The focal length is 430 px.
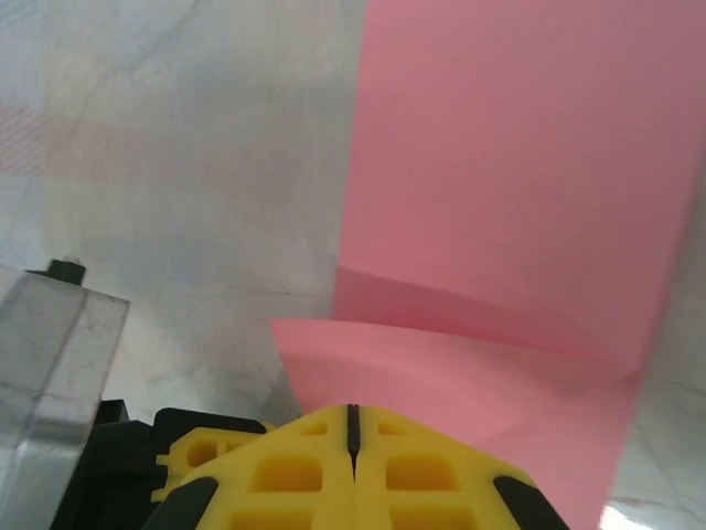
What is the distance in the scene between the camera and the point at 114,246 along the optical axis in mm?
284

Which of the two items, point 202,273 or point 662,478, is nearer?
point 662,478

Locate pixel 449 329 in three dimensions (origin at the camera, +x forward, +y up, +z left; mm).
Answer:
(130, -19, -31)

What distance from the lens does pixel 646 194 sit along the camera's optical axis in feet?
0.317

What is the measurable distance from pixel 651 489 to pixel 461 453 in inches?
2.50

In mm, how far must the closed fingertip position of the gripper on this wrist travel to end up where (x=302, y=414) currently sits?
86

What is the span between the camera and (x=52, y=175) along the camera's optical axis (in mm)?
359

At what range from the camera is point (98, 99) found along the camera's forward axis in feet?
0.951

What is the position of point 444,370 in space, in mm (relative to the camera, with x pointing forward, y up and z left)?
(131, -31, -29)

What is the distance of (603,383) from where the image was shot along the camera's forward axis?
4.09 inches

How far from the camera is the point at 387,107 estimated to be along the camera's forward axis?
0.461 feet

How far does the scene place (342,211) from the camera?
0.155 m

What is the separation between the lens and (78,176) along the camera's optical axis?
320 millimetres

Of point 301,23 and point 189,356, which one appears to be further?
point 189,356

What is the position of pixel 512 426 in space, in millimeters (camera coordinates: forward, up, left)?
(119, -44, -45)

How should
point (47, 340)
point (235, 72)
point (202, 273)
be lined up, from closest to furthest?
point (47, 340)
point (235, 72)
point (202, 273)

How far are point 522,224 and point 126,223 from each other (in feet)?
0.794

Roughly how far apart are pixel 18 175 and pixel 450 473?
51.2cm

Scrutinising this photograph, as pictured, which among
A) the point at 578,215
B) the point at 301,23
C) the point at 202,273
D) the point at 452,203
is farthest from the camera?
the point at 202,273

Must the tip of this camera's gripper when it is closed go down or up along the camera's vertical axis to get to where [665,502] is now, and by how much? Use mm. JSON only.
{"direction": "down", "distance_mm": 18}

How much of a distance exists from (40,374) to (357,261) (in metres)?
0.097

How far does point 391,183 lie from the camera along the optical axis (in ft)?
0.463

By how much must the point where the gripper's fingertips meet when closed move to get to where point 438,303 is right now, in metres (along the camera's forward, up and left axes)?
(0.039, 0.024, -0.026)

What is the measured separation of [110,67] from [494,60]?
259 millimetres

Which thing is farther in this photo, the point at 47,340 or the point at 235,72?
the point at 235,72

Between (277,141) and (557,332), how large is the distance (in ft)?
0.410

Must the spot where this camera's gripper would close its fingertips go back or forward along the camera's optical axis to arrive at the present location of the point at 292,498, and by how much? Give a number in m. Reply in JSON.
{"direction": "back", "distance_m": 0.035}
